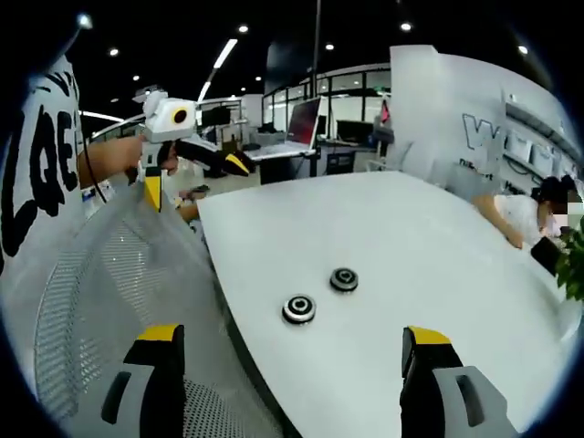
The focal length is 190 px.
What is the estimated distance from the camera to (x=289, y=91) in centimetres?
366.5

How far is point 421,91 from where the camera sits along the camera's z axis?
3.754ft

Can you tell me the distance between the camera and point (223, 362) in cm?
16.7

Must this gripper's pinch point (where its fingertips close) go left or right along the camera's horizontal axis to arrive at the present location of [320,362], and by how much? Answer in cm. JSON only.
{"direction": "right", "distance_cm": 2.6}

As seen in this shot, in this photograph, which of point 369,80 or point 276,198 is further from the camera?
point 369,80

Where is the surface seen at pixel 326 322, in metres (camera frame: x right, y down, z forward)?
(0.041, 0.117, 0.225)

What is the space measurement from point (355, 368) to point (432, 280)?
222 mm

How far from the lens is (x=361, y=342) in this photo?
0.646ft

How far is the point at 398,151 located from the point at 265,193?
5.632 ft

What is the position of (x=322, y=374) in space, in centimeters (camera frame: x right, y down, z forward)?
(3.1, 15.5, 16.6)

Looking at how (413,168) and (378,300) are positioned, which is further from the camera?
(413,168)

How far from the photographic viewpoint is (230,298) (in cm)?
25.3

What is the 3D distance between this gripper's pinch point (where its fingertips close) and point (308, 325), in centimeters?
11.3

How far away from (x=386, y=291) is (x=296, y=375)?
18.3 cm

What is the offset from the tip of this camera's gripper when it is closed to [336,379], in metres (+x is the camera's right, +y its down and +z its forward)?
(0.041, 0.098, 0.035)

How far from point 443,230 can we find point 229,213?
1.949 feet

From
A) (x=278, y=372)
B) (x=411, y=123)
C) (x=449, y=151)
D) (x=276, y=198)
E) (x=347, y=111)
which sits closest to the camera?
(x=278, y=372)

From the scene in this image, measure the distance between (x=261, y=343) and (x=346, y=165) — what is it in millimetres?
2061

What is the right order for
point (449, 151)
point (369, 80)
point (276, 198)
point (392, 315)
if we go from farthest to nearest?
point (369, 80) → point (449, 151) → point (276, 198) → point (392, 315)

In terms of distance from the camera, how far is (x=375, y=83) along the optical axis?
221.0cm

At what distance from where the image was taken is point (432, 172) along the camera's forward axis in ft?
4.380

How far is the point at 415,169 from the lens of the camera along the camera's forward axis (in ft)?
4.953

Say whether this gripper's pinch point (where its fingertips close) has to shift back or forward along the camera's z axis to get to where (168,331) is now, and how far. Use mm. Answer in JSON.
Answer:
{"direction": "back", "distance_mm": 48}

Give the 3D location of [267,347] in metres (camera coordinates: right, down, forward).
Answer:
(-0.031, 0.135, 0.195)

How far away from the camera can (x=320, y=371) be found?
0.169 meters

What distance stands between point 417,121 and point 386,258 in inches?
69.35
